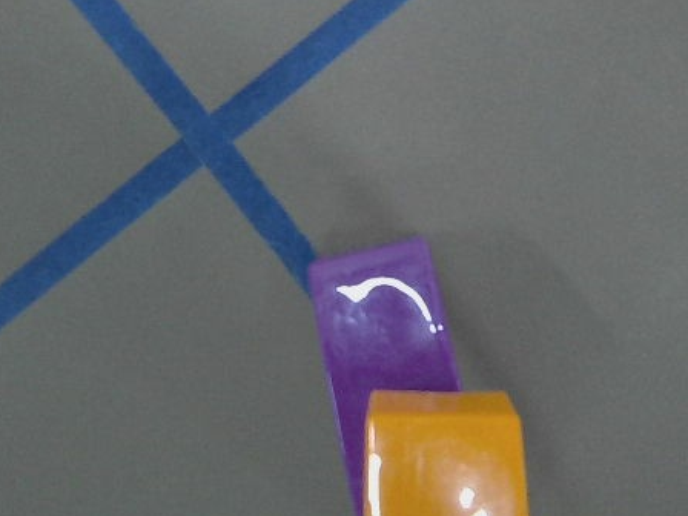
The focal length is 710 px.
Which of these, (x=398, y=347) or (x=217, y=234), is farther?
(x=217, y=234)

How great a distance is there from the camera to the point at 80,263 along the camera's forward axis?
0.676 ft

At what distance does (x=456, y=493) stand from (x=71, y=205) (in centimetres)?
13.4

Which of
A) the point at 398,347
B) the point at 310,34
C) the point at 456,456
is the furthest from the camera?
the point at 310,34

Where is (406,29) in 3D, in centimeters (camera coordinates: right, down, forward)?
(1.7, -6.3, 19.2)

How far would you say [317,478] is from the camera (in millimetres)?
205

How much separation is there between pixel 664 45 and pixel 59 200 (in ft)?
0.57

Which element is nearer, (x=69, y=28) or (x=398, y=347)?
(x=398, y=347)

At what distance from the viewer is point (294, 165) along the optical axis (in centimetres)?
19.8

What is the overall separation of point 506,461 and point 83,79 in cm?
15.2

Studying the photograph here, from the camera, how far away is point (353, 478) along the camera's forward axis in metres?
0.18

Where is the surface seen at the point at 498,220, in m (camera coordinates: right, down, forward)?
(0.043, -0.010, 0.194)

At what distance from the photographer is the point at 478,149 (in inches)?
7.60

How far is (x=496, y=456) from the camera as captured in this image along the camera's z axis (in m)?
0.14

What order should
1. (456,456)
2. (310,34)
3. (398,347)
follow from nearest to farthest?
(456,456) < (398,347) < (310,34)

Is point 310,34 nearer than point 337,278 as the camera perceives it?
No

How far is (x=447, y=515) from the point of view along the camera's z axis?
5.38 inches

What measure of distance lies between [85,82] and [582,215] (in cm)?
14.4

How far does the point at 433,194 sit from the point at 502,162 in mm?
21

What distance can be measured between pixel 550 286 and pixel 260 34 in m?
0.11

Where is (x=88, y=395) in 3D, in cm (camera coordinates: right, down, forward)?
(-7.2, 3.9, 20.9)

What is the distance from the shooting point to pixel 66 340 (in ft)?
0.68

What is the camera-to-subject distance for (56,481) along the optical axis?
0.21 metres
